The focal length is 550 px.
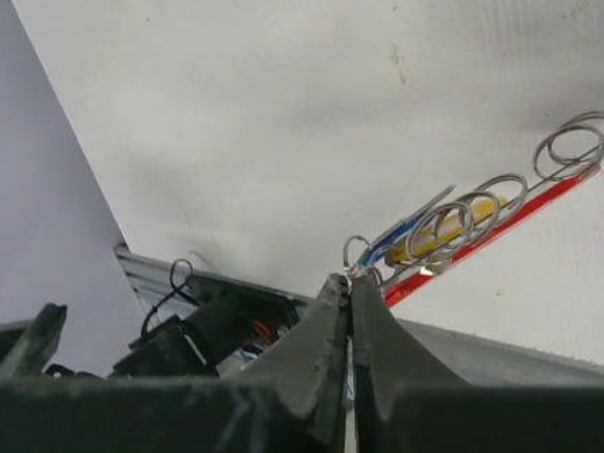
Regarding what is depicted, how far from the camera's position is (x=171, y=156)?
585 millimetres

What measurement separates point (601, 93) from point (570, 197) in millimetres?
60

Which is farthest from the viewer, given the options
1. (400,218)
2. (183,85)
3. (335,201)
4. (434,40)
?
(183,85)

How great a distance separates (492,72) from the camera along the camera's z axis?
0.28 metres

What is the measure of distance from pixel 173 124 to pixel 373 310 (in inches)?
18.53

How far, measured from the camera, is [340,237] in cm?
44.4

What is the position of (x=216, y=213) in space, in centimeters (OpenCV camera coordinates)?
(-8.7, -1.4, 57.3)

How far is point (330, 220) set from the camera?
17.38 inches

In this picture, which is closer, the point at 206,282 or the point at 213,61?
the point at 213,61

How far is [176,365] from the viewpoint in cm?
53.8

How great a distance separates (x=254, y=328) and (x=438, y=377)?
54.8cm

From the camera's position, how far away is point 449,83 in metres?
0.30

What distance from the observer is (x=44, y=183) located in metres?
0.78

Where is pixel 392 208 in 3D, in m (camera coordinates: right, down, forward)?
(0.064, -0.012, 0.384)

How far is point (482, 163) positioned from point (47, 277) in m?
0.67

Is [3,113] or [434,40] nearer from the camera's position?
[434,40]

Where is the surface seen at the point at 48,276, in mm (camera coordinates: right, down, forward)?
(-349, 69, 794)

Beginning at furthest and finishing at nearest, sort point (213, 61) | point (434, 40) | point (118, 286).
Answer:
point (118, 286) > point (213, 61) > point (434, 40)

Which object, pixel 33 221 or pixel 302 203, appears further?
pixel 33 221

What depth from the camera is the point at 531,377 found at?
14.38 inches

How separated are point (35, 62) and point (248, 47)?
47.2 centimetres

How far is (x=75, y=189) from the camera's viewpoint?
31.77 inches

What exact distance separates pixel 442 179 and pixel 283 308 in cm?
26.6
